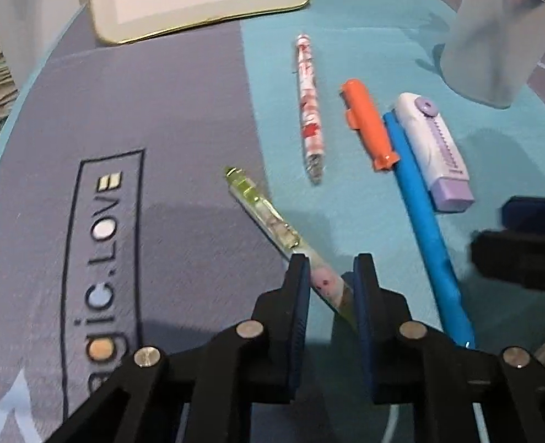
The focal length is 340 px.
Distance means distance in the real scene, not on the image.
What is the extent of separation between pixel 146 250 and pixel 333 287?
80 millimetres

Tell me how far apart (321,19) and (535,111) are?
0.204m

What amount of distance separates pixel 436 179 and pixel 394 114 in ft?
0.181

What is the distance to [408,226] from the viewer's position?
149 millimetres

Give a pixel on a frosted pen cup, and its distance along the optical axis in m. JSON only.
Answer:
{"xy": [497, 51], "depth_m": 0.167}

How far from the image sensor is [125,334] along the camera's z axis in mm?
120

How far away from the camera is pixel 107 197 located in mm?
152

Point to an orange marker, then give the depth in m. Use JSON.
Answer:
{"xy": [368, 124], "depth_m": 0.168}

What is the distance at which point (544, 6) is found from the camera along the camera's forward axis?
0.124 metres

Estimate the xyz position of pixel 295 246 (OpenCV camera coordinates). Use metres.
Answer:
(0.009, 0.010, 0.136)

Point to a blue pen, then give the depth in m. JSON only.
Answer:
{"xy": [425, 217], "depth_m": 0.143}

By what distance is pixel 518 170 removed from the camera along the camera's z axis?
17.1cm

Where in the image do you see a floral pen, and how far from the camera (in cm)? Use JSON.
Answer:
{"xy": [309, 107], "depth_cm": 17.7}

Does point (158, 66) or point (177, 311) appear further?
point (158, 66)

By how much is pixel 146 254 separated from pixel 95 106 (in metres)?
0.112

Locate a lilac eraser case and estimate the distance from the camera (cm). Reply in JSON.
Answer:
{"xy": [436, 150], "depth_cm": 15.3}

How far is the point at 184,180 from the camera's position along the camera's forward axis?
159mm

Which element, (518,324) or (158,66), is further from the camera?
(158,66)

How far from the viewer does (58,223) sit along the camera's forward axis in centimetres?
14.2

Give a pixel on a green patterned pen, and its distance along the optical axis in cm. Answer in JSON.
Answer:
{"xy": [273, 219], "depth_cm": 14.3}

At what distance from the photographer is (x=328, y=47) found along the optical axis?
0.226m

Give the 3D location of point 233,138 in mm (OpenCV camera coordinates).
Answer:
(-21, -43, 174)

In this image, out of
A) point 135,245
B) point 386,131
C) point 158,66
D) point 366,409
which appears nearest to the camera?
point 366,409
